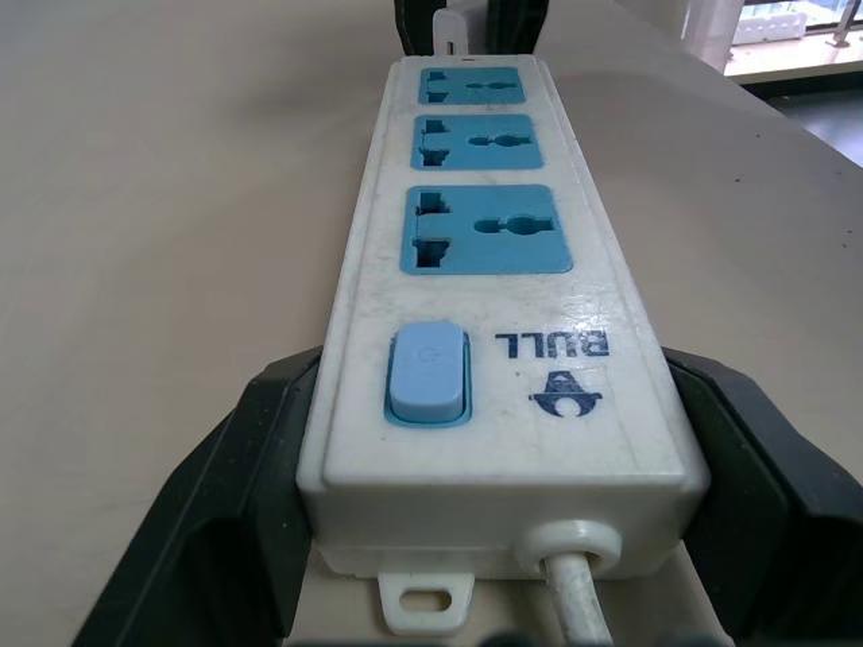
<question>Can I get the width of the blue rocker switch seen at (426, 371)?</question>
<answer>0.011 metres.</answer>
